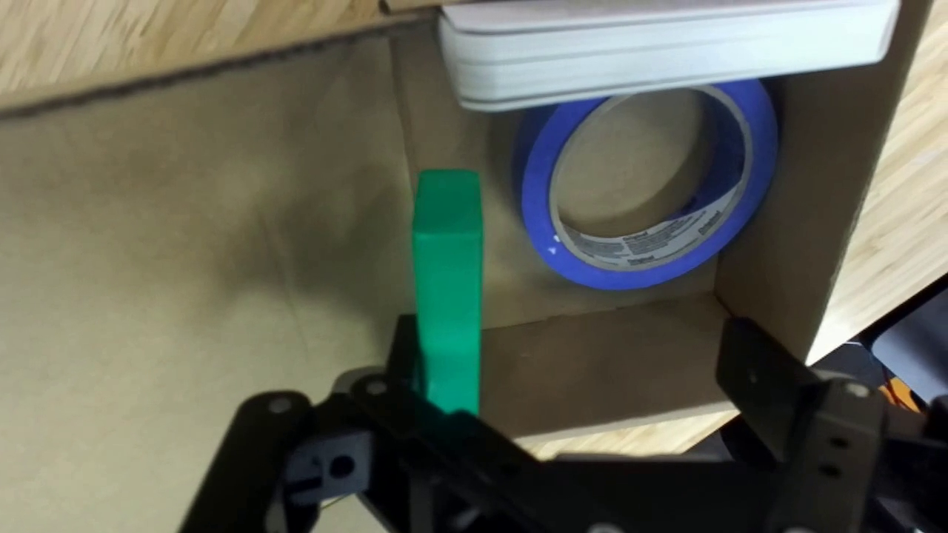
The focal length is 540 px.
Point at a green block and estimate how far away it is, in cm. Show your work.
Position in the image: (448, 297)
Endpoints: (414, 291), (481, 292)
Span in the image = √((481 - 414)² + (292 - 291)²) = 67 px
Real span ≈ 1.6 cm
Depth = focal length · real span / span in the image = 540 · 1.6 / 67 = 12.9 cm
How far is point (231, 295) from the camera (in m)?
0.143
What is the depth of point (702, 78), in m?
0.115
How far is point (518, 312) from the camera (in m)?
0.276
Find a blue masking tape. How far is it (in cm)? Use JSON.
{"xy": [538, 196], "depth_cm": 21.1}
